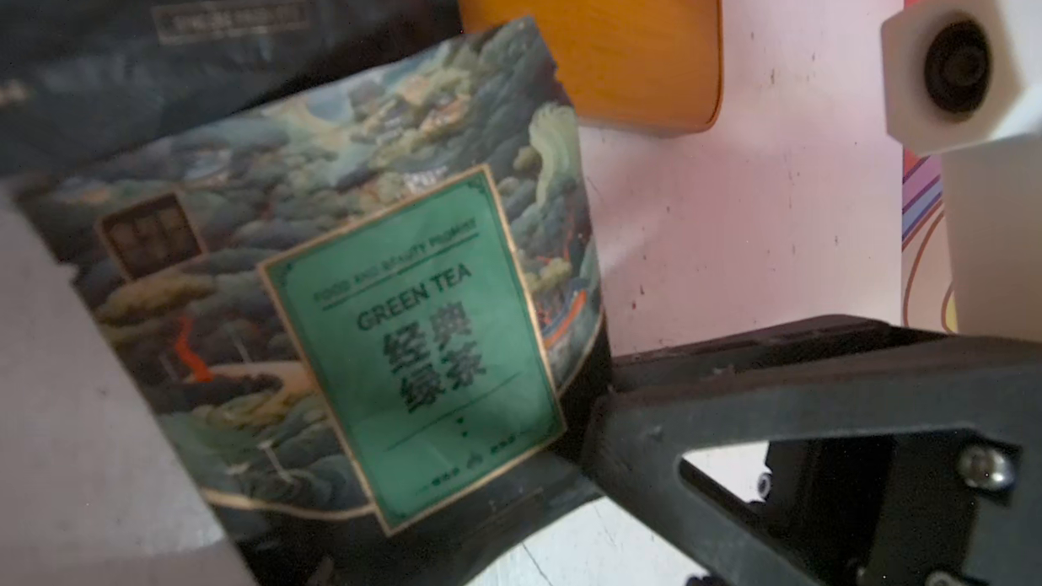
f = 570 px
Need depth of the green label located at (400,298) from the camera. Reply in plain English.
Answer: Depth: 89mm.
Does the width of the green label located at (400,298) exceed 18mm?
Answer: Yes
